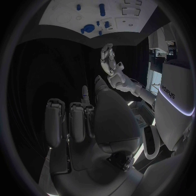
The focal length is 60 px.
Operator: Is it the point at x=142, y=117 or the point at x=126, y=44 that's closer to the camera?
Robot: point at x=126, y=44
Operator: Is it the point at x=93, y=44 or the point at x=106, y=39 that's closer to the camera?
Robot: point at x=106, y=39
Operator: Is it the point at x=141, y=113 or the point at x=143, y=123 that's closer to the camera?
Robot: point at x=143, y=123
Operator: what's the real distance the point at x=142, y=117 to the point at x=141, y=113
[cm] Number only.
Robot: 23
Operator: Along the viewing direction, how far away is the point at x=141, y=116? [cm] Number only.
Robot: 227
